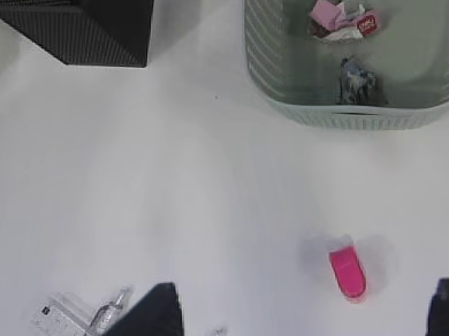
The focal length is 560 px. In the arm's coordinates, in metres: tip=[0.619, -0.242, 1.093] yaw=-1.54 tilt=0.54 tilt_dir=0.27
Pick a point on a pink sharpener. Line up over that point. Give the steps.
Pink sharpener: at (345, 264)
Spot straight below the gripper: (349, 250)
Offset right in the picture ≈ -0.002 m
Offset up in the picture ≈ -0.010 m
Picture right, in the arm's axes = (cos(yaw), sin(yaw)) = (cos(-1.54), sin(-1.54)) = (0.031, -1.000)
Picture up, in the arm's axes = (-sin(yaw), cos(yaw)) = (1.000, 0.031)
Move = offset right × picture right + offset up × picture up = -0.002 × (0.031, -1.000) + (-0.010) × (1.000, 0.031) = (-0.010, 0.002) m
Target = tip + move = (0.619, -0.242) + (-0.010, 0.002) = (0.609, -0.240) m
Length of the move = √((-0.010)² + 0.002²) = 0.010 m
Lined up before the move (within 0.02 m)? 0.010 < 0.02, so yes
